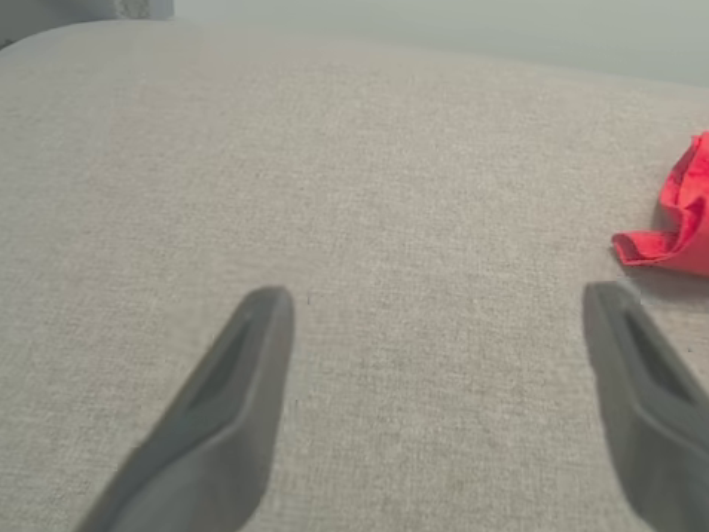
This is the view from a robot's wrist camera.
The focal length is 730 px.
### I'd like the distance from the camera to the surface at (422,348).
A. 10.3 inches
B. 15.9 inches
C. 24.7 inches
A

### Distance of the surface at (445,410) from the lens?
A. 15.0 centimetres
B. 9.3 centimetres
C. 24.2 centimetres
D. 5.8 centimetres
C

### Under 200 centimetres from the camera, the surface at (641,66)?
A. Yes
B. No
A

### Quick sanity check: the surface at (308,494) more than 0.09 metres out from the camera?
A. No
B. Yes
B

